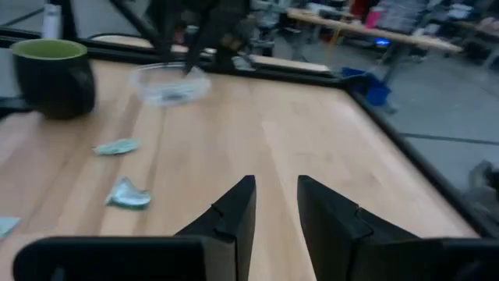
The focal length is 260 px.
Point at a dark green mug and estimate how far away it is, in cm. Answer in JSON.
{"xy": [54, 74], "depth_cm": 35.9}
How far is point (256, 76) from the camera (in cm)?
69.5
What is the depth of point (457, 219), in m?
0.404
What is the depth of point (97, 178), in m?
0.334
